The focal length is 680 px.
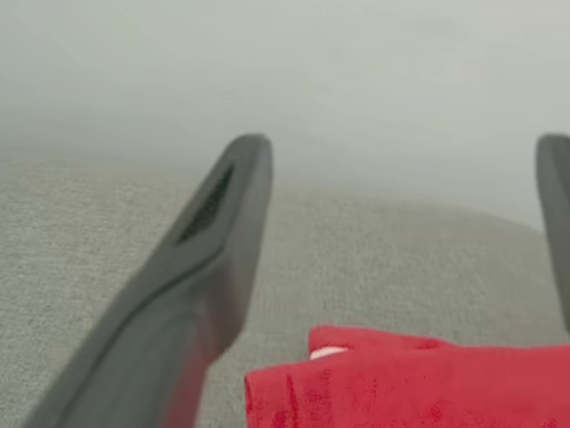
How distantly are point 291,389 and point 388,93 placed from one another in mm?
326

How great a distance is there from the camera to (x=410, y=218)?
1.470ft

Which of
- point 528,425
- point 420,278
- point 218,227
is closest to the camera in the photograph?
point 218,227

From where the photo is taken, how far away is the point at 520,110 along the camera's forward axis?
0.552 metres

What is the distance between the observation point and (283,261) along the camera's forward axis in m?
0.388

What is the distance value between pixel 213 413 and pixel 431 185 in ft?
1.171

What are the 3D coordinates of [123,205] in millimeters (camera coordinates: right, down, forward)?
(-92, -6, 411)

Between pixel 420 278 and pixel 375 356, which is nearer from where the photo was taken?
pixel 375 356

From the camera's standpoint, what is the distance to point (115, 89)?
56.4 cm

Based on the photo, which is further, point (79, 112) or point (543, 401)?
point (79, 112)

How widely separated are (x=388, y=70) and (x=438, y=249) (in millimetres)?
181

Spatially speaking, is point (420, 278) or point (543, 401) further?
point (420, 278)

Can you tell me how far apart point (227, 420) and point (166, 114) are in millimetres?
328

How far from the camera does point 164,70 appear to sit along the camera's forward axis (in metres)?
0.550

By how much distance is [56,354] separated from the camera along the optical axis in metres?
0.322

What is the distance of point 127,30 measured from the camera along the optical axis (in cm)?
53.1

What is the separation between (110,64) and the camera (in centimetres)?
55.0

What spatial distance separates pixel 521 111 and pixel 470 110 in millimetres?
45

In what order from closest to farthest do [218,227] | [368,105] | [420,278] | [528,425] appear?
1. [218,227]
2. [528,425]
3. [420,278]
4. [368,105]

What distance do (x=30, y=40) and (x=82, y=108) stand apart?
67mm

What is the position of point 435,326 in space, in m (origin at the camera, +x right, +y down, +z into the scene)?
(0.080, 0.060, 0.363)

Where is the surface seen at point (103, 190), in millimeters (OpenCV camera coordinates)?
(-106, -15, 423)

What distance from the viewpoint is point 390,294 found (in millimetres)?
378
